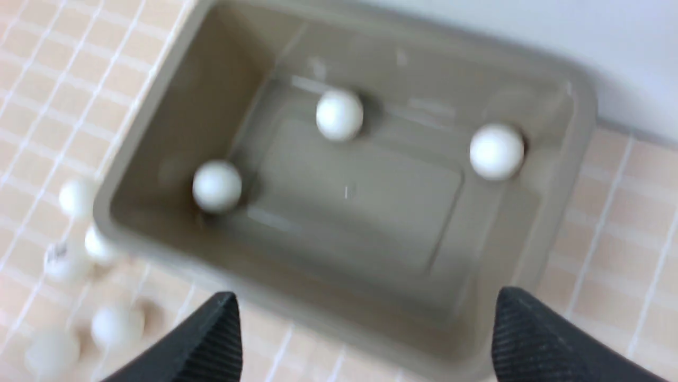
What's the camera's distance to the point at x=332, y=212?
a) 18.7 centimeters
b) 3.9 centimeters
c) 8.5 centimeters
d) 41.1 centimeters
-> d
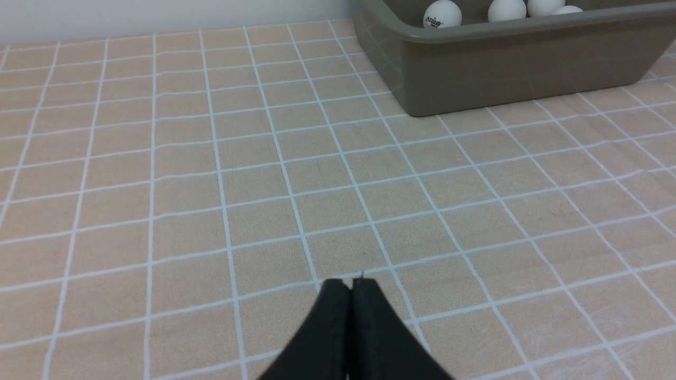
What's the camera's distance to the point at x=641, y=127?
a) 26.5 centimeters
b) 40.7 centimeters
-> b
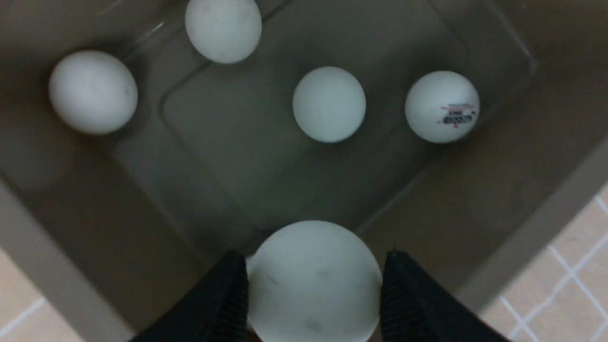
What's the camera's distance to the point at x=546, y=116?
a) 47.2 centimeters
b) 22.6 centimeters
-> b
